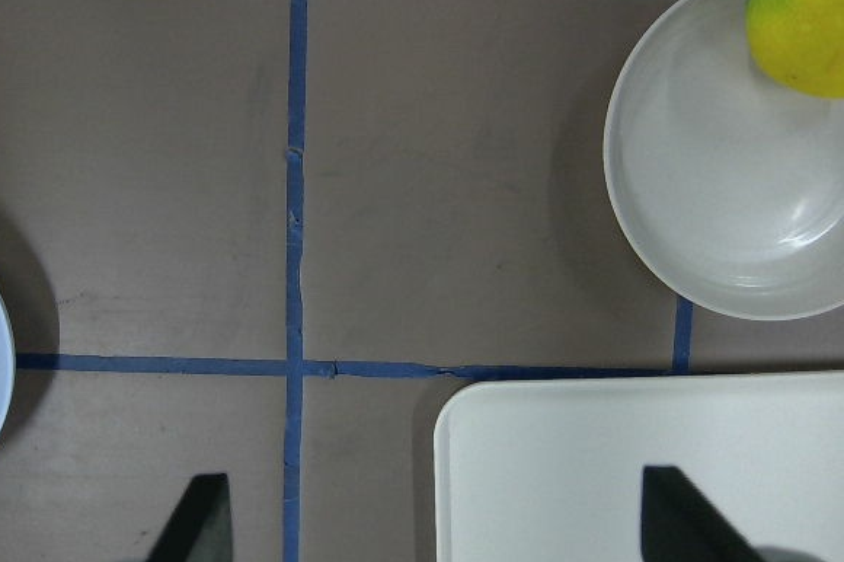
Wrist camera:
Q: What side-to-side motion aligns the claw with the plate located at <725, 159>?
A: Right 7.6 inches
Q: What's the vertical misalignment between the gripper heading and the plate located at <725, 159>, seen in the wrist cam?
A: Up 3.3 inches
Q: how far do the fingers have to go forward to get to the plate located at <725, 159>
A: 9.9 inches
